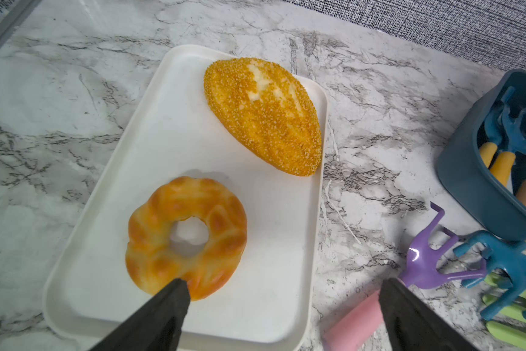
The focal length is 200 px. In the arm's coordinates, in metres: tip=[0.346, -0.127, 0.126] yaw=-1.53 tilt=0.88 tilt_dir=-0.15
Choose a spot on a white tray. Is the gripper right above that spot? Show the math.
White tray: at (174, 141)
Going straight down, the gripper lands at: (255, 273)
Gap right in the picture ~ -0.097 m
Gap up in the picture ~ 0.128 m
Picture right, in the arm's axes = (cos(yaw), sin(yaw)) = (cos(-1.53), sin(-1.53)) = (0.041, -0.999)
Picture up, in the arm's axes = (-sin(yaw), cos(yaw)) = (0.999, 0.041)
Move = gap right * picture right + gap up * picture up = -0.097 * (0.041, -0.999) + 0.128 * (0.999, 0.041) = (0.124, 0.102) m
Goal = tip + move = (0.346, -0.127) + (0.124, 0.102) = (0.470, -0.025) m
Distance to move = sqrt(0.124**2 + 0.102**2) = 0.161 m
Lined up (within 0.02 m)? 0.161 >= 0.02, so no
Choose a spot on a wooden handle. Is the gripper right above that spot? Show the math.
Wooden handle: at (501, 168)
Going straight down, the gripper lands at: (255, 273)
Gap right in the picture ~ 0.324 m
Gap up in the picture ~ 0.119 m
Picture right, in the arm's axes = (cos(yaw), sin(yaw)) = (cos(-1.53), sin(-1.53)) = (0.041, -0.999)
Picture up, in the arm's axes = (-sin(yaw), cos(yaw)) = (0.999, 0.041)
Move = gap right * picture right + gap up * picture up = 0.324 * (0.041, -0.999) + 0.119 * (0.999, 0.041) = (0.132, -0.319) m
Goal = tip + move = (0.346, -0.127) + (0.132, -0.319) = (0.478, -0.446) m
Distance to move = sqrt(0.132**2 + (-0.319)**2) = 0.345 m
Lined up (within 0.02 m)? 0.345 >= 0.02, so no
